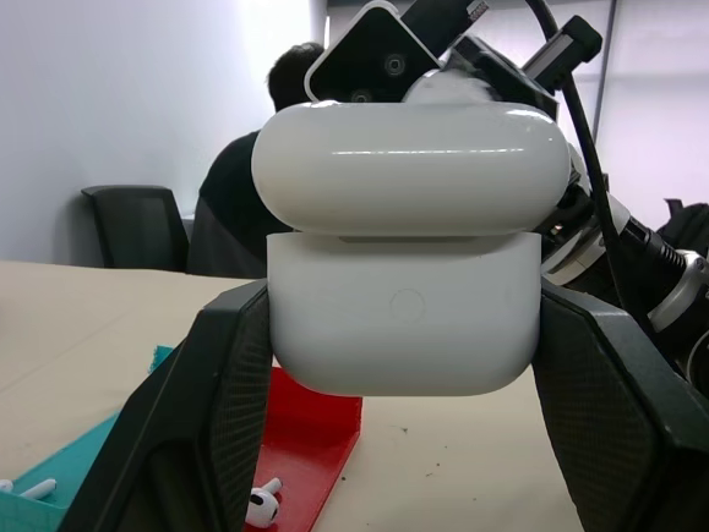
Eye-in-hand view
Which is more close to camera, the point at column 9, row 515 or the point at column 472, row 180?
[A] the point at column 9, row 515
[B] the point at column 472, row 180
[B]
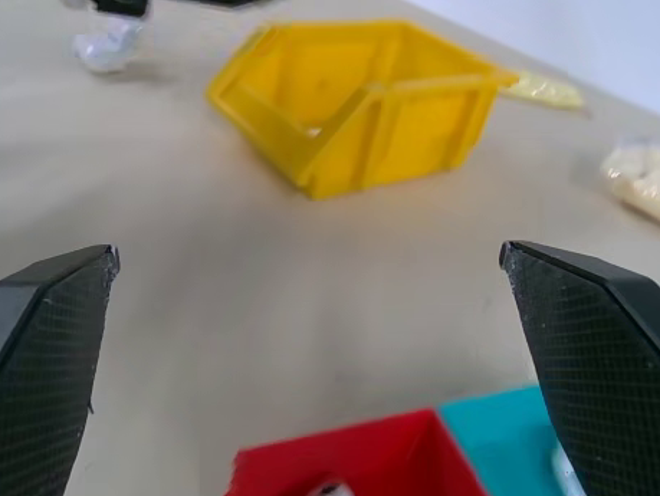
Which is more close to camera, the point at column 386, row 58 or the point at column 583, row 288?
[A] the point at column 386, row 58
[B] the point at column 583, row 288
[B]
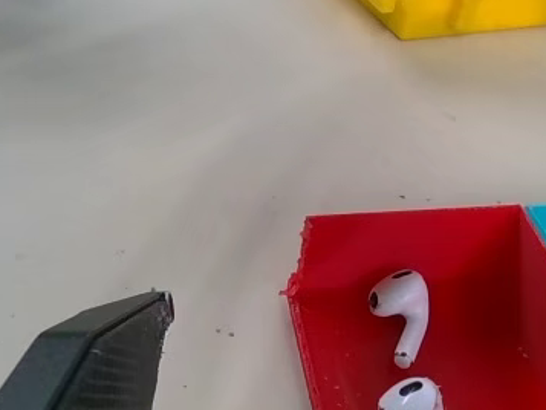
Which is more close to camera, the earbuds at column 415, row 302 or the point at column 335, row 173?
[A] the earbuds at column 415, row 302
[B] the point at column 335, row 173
[A]
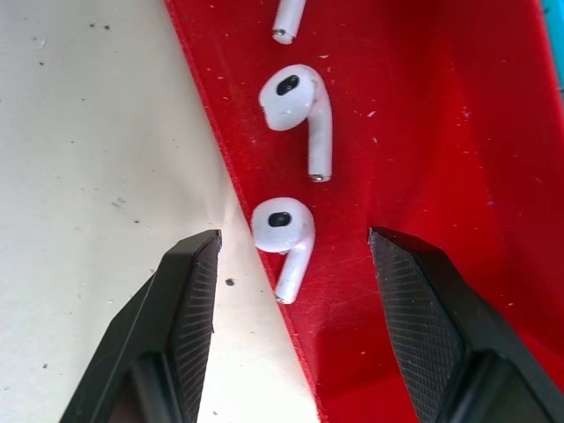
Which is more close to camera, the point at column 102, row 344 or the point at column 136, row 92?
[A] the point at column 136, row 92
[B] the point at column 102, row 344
[B]
